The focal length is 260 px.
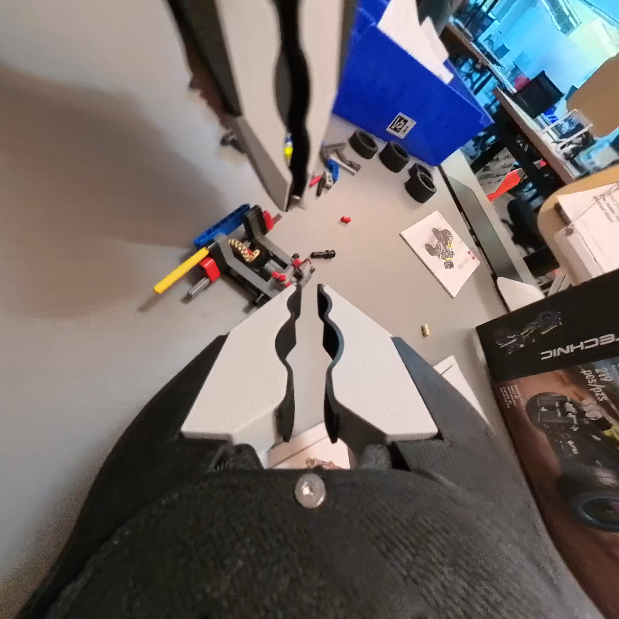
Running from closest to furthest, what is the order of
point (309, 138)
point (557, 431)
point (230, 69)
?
point (230, 69) < point (309, 138) < point (557, 431)

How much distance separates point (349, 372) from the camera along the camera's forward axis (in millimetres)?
80

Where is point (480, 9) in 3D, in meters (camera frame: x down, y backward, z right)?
(-3.306, -2.862, 1.888)

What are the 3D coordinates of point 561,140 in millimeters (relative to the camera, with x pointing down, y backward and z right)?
(-965, -1483, 1437)

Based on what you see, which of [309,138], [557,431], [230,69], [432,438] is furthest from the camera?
[557,431]

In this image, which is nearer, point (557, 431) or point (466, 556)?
point (466, 556)

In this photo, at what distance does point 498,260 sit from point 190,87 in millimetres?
509

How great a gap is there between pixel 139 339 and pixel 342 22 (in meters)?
0.189

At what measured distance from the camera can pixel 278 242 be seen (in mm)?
220

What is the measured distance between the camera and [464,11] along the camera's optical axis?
9.484 ft

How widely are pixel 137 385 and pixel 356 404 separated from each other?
11.7 centimetres

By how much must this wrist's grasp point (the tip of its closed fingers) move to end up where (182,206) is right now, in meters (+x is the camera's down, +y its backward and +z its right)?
(-0.061, -0.037, -0.093)

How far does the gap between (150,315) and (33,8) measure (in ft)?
0.891

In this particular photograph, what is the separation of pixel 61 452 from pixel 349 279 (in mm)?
215

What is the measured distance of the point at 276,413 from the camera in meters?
0.069

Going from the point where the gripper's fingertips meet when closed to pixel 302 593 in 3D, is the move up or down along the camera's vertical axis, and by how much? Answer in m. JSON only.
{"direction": "down", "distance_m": 0.056}

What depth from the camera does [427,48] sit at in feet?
1.565

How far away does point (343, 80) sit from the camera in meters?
0.349

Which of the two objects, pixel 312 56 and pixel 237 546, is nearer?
pixel 237 546

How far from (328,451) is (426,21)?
0.701 m

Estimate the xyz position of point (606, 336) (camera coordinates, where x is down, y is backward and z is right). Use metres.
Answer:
(0.022, -0.209, 0.239)

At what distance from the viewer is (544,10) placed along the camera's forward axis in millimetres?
3886

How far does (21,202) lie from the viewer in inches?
5.53

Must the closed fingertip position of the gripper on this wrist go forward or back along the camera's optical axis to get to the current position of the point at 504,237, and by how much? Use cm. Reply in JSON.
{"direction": "forward", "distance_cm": 37.9}

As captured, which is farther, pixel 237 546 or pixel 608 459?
pixel 608 459

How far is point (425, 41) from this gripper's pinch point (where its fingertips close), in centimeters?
60.9

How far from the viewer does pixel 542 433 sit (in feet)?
0.760
